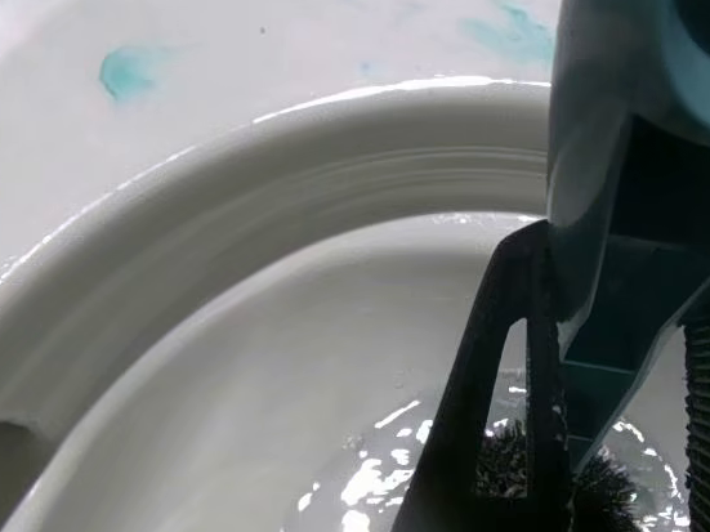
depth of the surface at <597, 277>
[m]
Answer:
0.094 m
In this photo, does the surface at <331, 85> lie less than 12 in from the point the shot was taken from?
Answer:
yes
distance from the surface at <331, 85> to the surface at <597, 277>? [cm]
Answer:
15.7 cm
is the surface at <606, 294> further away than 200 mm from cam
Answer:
no
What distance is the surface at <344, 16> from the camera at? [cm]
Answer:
24.8 cm
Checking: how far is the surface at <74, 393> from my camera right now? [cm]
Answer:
27.2 cm
